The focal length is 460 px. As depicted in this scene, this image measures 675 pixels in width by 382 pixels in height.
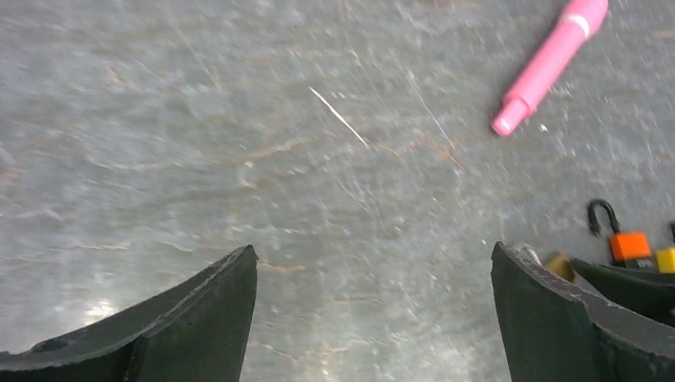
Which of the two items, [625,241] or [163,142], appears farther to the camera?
[625,241]

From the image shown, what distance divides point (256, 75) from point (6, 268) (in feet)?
0.70

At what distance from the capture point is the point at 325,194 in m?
0.37

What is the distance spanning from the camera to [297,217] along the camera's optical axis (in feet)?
1.18

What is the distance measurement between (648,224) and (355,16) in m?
0.40

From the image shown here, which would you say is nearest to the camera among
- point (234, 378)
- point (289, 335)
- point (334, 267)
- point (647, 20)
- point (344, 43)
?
point (234, 378)

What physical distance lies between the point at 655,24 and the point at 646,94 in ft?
0.41

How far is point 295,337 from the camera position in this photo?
0.34 m

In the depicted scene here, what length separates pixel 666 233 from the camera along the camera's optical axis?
49.4 cm

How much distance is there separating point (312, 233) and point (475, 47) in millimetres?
267

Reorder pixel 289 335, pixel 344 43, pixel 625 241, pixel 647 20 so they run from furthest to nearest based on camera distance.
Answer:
1. pixel 647 20
2. pixel 625 241
3. pixel 344 43
4. pixel 289 335

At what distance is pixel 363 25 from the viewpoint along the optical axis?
16.73 inches

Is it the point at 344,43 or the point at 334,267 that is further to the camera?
the point at 344,43

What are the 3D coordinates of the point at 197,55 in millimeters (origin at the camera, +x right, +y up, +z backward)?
(-107, 105, -367)

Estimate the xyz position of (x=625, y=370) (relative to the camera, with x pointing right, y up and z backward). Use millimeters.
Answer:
(44, -28, -65)

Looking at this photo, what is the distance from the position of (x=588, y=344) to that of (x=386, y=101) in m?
0.35

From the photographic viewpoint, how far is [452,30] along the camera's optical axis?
460mm

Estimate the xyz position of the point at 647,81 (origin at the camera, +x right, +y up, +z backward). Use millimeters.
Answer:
(400, 142, -551)

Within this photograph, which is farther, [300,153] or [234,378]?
[300,153]

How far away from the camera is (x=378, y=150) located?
397 mm

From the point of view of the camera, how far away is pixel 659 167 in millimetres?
519

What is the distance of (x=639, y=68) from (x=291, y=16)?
455 mm

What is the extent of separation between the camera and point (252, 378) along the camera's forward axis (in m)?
0.32
